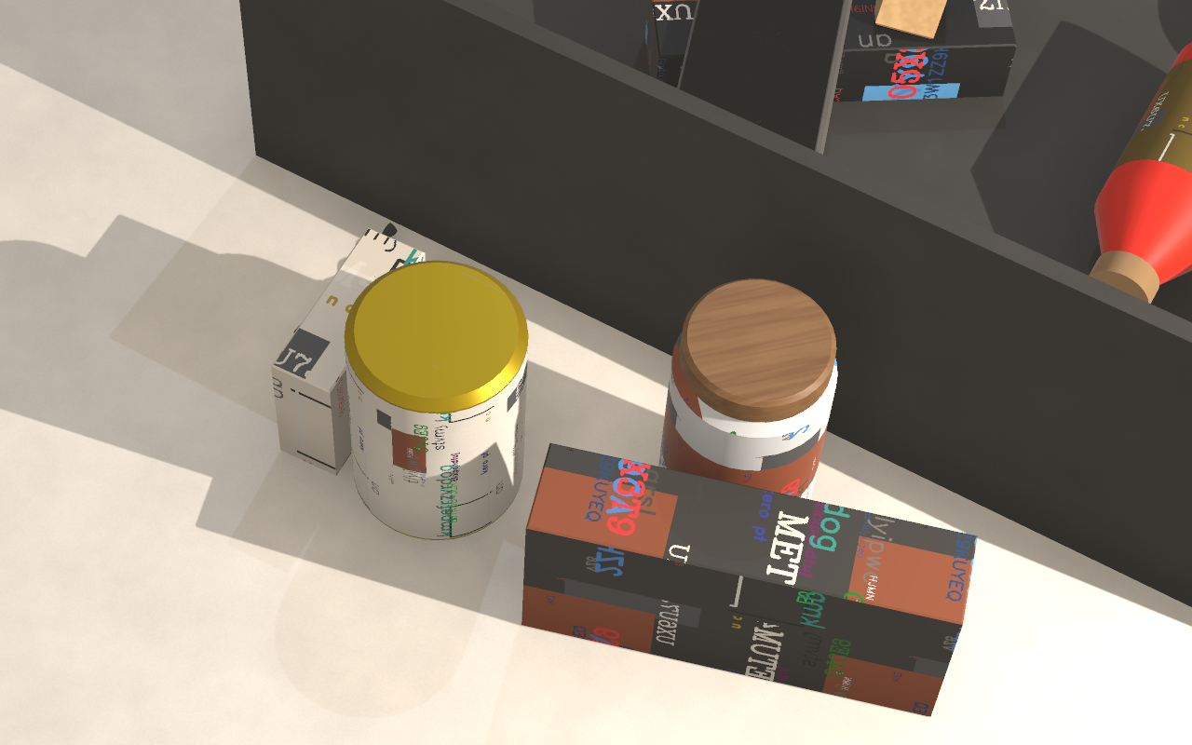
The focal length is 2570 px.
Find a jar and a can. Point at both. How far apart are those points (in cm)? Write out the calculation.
Jar: at (751, 387), depth ≈ 99.2 cm
Can: at (437, 398), depth ≈ 101.3 cm
Offset in the image plane ≈ 12.3 cm
Depth offset = 101.3 - 99.2 = 2.1 cm
Distance = √(offset in the image plane² + depth offset²) = √(12.3² + 2.1²) = 12.5 cm
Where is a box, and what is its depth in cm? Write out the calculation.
Pixel: (744, 579)
Edge pixels: (525, 531), (961, 628)
Apparent span = √((961 - 525)² + (628 - 531)²) = 447 px
Physical span ≈ 17.5 cm
Depth = focal length · physical span / apparent span = 2570 · 17.5 / 447 = 100.6 cm
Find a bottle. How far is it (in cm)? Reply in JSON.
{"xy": [1151, 195], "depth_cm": 115.1}
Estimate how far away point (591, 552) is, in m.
1.018
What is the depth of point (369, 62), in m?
1.108
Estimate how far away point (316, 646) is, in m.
1.073
